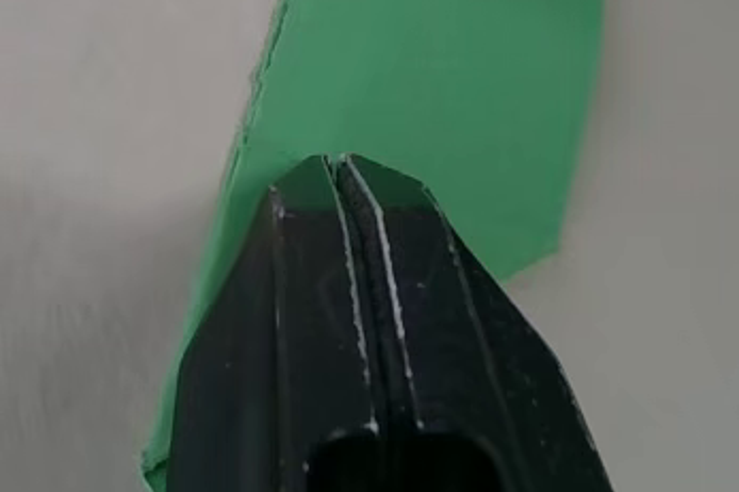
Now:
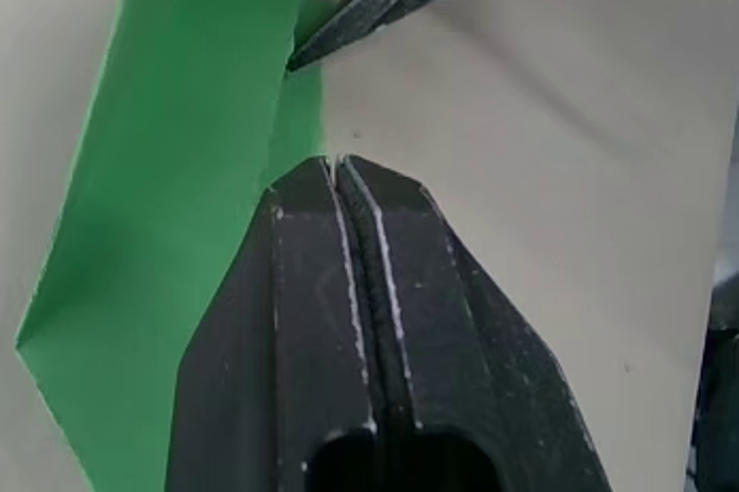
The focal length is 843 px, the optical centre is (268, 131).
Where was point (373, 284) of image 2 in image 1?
on the gripper
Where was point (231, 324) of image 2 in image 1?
on the gripper
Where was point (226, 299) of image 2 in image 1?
on the gripper
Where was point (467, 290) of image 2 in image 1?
on the gripper
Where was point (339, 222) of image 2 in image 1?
on the gripper
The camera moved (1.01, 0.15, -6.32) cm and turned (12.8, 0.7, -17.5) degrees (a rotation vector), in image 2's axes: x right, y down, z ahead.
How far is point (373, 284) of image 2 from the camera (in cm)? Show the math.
In image 1: it moves with the camera, so can't triangulate
Depth ≈ 6.8 cm
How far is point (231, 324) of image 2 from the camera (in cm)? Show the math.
In image 1: it moves with the camera, so can't triangulate
Depth ≈ 6.9 cm
